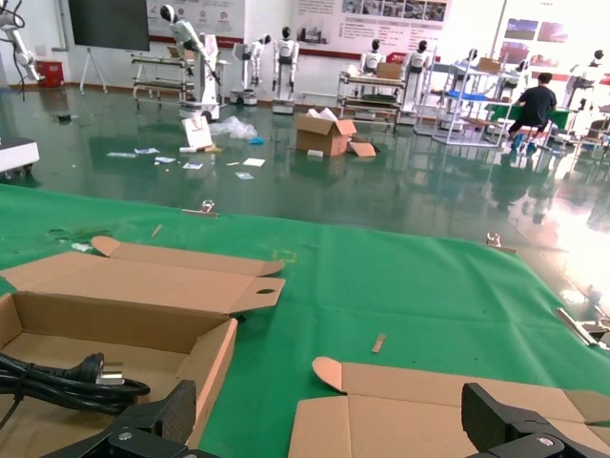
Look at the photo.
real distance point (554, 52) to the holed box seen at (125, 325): 239.0 inches.
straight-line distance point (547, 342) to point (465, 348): 4.6 inches.
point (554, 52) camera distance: 188.9 inches.
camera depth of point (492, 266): 25.2 inches.
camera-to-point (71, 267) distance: 19.1 inches.
